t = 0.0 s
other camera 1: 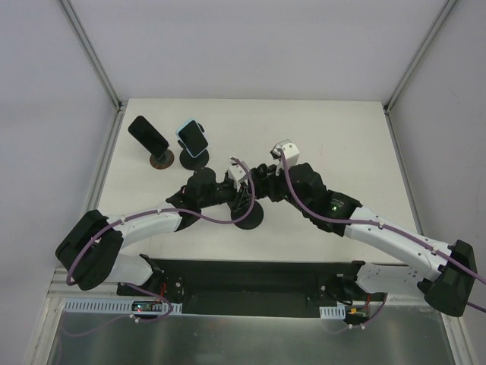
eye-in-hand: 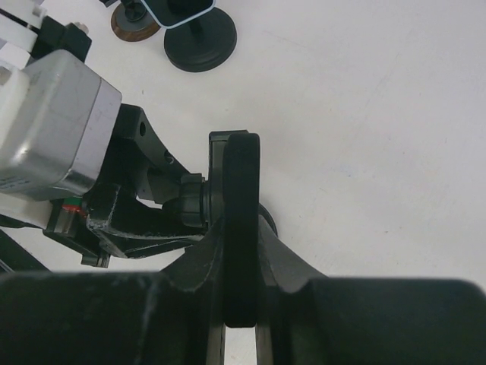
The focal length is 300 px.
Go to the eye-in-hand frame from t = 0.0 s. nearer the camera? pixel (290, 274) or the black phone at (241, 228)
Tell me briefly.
Closer: pixel (290, 274)
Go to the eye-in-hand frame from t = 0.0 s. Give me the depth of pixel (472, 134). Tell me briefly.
That's 357 mm.
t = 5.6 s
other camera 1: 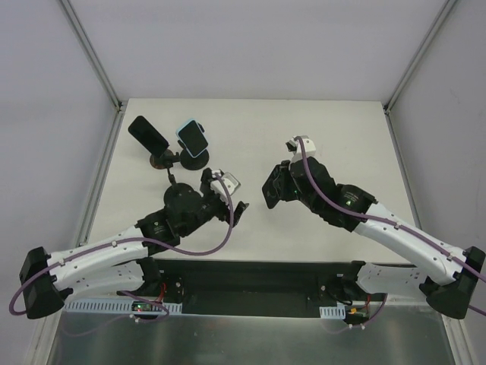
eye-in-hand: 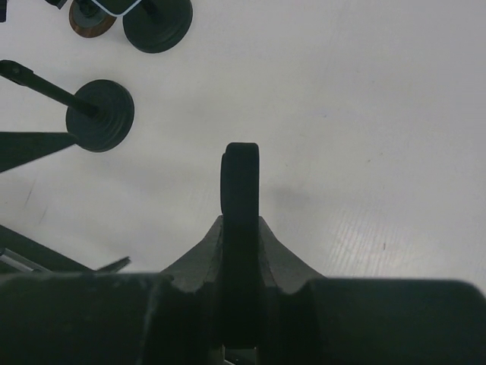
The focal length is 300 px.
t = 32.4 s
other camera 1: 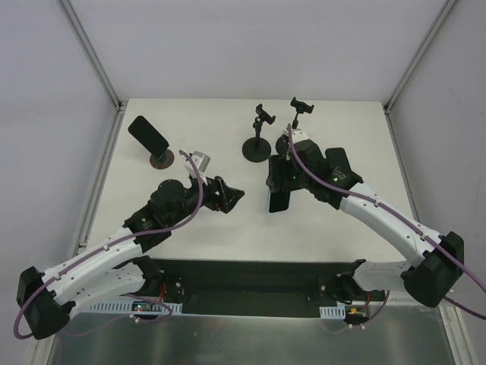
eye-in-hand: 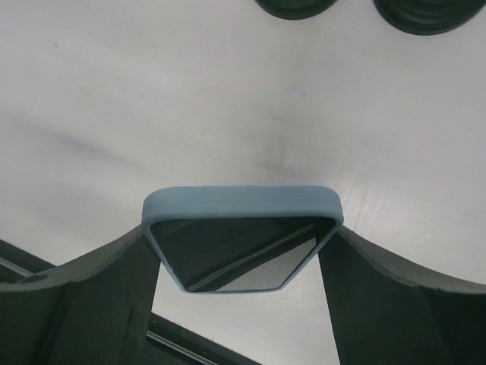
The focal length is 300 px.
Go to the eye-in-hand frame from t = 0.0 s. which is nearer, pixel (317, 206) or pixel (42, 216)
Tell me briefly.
pixel (42, 216)
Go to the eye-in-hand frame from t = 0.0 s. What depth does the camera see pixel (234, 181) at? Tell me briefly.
Its depth is about 113 mm.
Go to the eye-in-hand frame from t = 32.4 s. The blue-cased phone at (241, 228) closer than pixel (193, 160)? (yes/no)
Yes.
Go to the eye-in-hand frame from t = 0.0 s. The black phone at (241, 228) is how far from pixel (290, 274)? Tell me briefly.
Looks like 38 mm.
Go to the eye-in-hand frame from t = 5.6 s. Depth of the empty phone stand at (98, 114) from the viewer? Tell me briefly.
I'd estimate 437 mm.
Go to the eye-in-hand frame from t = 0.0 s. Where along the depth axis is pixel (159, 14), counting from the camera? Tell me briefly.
About 337 mm.
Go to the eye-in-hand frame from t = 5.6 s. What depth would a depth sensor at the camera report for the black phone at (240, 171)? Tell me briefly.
Maybe 119 mm.
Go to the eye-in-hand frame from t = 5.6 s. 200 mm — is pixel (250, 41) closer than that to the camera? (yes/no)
No.
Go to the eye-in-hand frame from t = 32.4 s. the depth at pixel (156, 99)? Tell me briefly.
Somewhere near 349 mm.
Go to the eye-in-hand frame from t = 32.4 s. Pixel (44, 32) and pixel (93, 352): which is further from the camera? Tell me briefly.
Pixel (44, 32) lies farther out.
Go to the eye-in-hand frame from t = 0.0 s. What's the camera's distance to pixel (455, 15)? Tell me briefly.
It's about 406 mm away.
